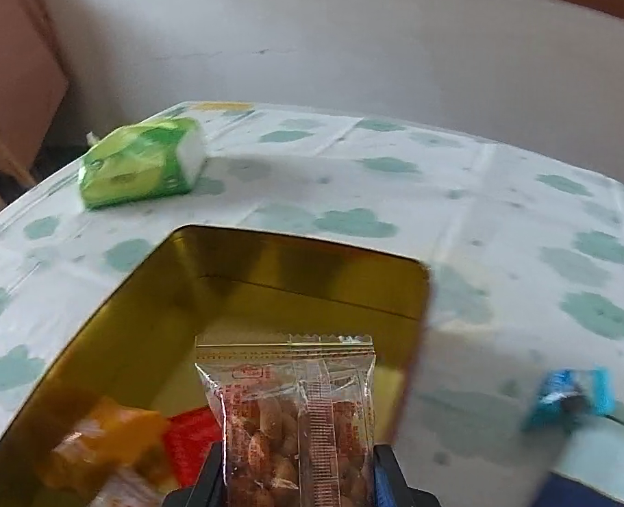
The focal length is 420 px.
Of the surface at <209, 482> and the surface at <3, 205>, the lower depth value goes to the surface at <209, 482>.
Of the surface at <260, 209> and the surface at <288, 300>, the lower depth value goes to the surface at <288, 300>.
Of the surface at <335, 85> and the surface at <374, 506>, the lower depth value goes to the surface at <374, 506>.
